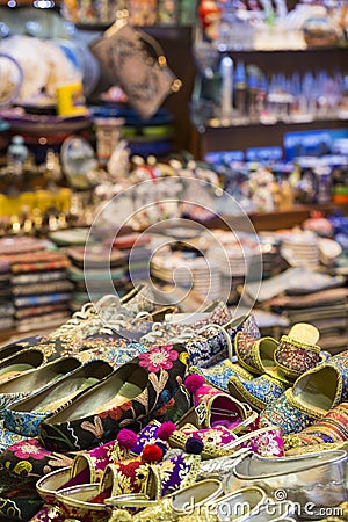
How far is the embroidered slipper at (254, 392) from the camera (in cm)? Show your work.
Edges: (227, 386), (289, 386)
True size across the view ≈ 10.9 cm
Apparent size = 289 − 227 = 62 px
Focal length ≈ 840 px
Depth = focal length × true size ÷ apparent size = 840 × 10.9 ÷ 62 = 147.7 cm
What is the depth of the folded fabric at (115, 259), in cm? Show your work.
Edges: (66, 255), (127, 255)
True size across the view ≈ 25.8 cm
Apparent size = 127 − 66 = 61 px
Depth = focal length × true size ÷ apparent size = 840 × 25.8 ÷ 61 = 355.3 cm
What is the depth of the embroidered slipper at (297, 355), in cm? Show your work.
Edges: (295, 324), (295, 379)
True size across the view ≈ 10.0 cm
Apparent size = 379 − 324 = 55 px
Depth = focal length × true size ÷ apparent size = 840 × 10.0 ÷ 55 = 152.7 cm
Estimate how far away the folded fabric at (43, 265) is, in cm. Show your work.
Edges: (10, 269), (69, 263)
True size across the view ≈ 25.2 cm
Apparent size = √((69 − 10)² + (269 − 263)²) = 59 px
Depth = focal length × true size ÷ apparent size = 840 × 25.2 ÷ 59 = 358.8 cm
